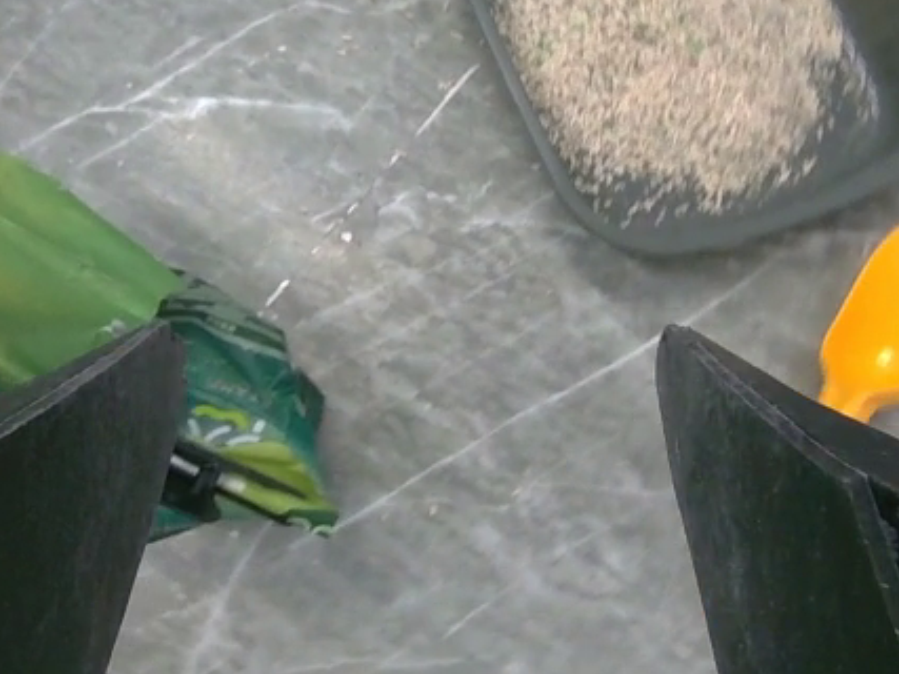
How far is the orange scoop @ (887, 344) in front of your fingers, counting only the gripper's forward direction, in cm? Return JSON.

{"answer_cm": 16.1}

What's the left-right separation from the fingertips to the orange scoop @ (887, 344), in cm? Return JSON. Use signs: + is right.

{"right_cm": 24.3}

